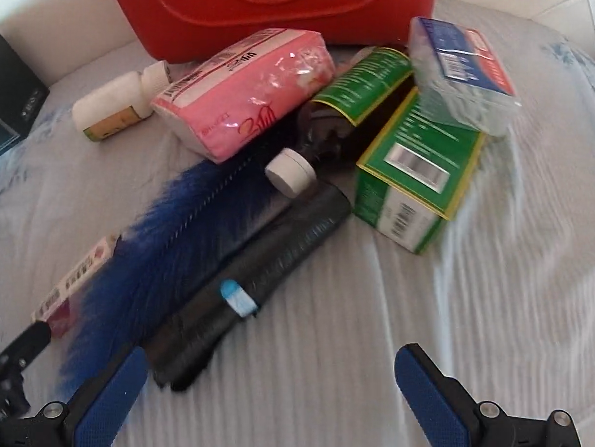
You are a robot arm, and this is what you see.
Of the two sideways gaps around the green carton @ x=417, y=178, is the gap to the left border the larger one?
Answer:
yes
Which side edge of the image, right or left, would the blue feather reach first if pushed sideways along the shortest route out?
Answer:
left
Which vertical rule-of-thirds line is the blue feather nearer to: left or right?
Answer:
left
If a divider is placed between the black tube and the white pill bottle @ x=117, y=105, on which side of it in the image does the white pill bottle @ x=117, y=105 end up, right or left?
Answer:
left
If the camera turned away from the white pill bottle @ x=117, y=105 by mistake, from which edge of the view would the white pill bottle @ x=117, y=105 leave, right or left?
Answer:
left
